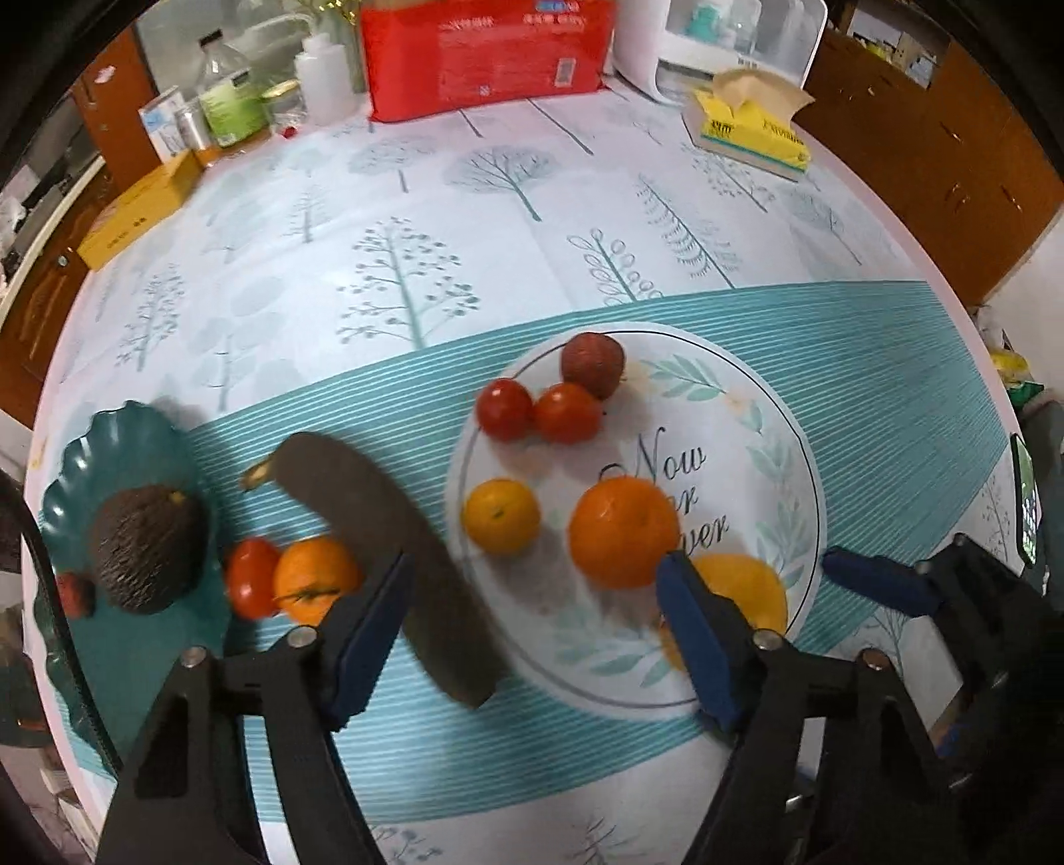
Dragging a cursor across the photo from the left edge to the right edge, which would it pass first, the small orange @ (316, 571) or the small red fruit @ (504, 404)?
the small orange
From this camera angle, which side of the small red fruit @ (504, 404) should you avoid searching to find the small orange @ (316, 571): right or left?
right
